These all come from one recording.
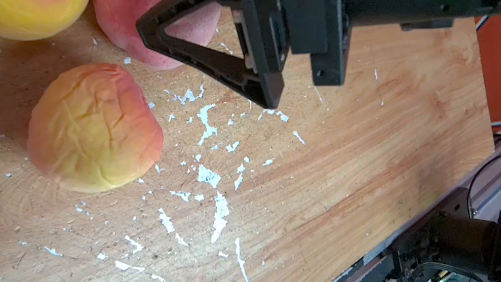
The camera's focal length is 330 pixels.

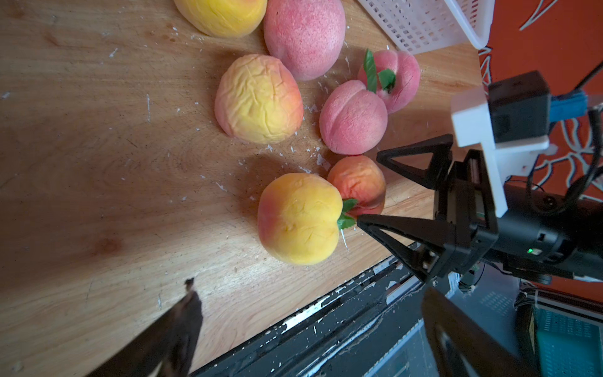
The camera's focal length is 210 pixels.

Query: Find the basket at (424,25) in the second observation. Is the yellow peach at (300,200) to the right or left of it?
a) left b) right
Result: a
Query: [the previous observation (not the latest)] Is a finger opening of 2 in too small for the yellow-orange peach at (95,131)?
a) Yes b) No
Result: a
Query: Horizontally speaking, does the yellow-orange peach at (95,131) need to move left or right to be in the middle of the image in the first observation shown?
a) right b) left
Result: a
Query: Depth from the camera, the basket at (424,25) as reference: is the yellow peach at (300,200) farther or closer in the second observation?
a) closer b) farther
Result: a
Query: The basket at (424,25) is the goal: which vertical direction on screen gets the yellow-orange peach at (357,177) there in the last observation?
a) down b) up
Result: b
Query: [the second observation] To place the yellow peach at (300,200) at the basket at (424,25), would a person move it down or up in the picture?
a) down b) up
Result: b
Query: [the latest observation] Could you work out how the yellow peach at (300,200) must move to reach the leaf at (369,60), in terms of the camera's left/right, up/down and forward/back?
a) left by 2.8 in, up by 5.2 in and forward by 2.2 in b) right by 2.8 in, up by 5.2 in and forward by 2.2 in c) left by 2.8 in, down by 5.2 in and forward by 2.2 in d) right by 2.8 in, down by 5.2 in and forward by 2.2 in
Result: b
